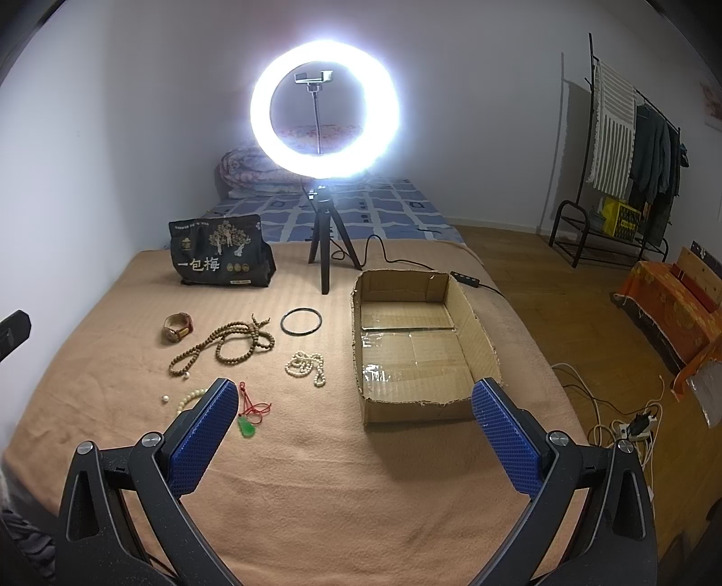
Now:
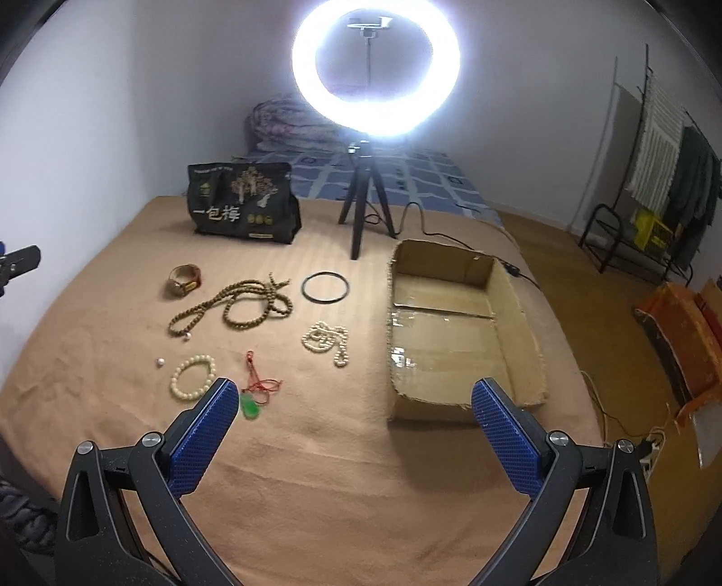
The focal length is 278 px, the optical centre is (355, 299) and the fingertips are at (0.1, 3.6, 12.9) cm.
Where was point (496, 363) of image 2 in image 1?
[459, 367]
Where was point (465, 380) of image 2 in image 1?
[431, 385]
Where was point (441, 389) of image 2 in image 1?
[409, 395]
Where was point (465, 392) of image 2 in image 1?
[431, 394]
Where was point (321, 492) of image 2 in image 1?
[315, 492]
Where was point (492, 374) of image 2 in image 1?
[458, 377]
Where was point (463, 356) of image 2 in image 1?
[428, 365]
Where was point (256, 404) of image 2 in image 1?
[251, 425]
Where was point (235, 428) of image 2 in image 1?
[236, 444]
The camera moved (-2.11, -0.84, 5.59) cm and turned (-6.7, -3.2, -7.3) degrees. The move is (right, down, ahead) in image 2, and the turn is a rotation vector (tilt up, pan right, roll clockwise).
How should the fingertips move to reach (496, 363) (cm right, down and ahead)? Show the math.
Same point in image 1: (459, 367)
Lens distortion: too large to triangulate
Depth ≈ 31.6 cm
Right of the camera ≈ 18.0 cm
Down from the camera ≈ 8.2 cm
From the fingertips = (right, down, depth) - fingertips = (18.0, 8.2, 31.6) - (0.1, 3.6, 12.9) = (17.9, 4.6, 18.7) cm
Is that point where the fingertips would close? no
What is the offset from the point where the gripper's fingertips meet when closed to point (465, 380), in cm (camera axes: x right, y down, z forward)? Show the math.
Same point in image 1: (431, 385)
Lens distortion: too large to triangulate
Depth ≈ 29.6 cm
Right of the camera ≈ 12.8 cm
Down from the camera ≈ 9.5 cm
From the fingertips = (right, down, depth) - fingertips = (12.8, 9.5, 29.6) - (0.1, 3.6, 12.9) = (12.7, 5.9, 16.7) cm
Is that point where the fingertips would close? no
